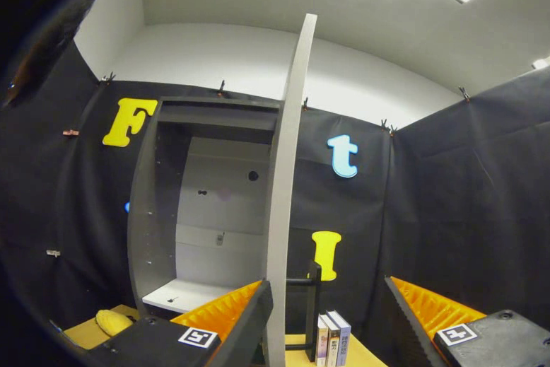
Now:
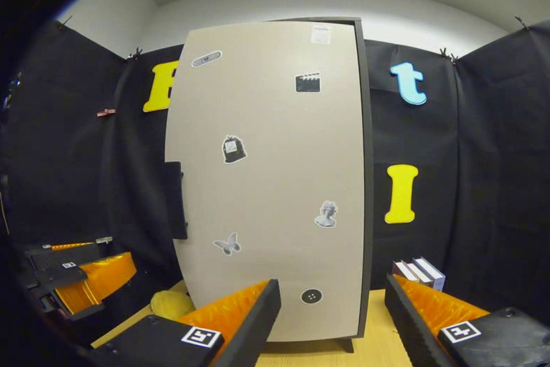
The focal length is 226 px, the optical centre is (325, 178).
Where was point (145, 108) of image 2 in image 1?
[104, 140]
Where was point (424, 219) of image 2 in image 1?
[345, 279]
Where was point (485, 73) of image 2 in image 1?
[417, 147]
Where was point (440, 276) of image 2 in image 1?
[346, 326]
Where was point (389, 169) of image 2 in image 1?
[314, 235]
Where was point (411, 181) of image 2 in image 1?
[334, 246]
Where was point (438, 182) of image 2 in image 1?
[360, 248]
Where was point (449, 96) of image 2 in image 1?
[380, 168]
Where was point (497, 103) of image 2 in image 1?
[423, 177]
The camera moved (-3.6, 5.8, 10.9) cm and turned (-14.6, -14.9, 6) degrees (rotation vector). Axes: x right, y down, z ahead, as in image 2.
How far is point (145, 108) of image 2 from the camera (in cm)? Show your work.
Same point in image 1: (104, 140)
Lens distortion: too large to triangulate
Depth by eye ~ 68.3 cm
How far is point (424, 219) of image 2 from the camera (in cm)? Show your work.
Same point in image 1: (345, 279)
Lens distortion: too large to triangulate
Depth by eye ~ 92.9 cm
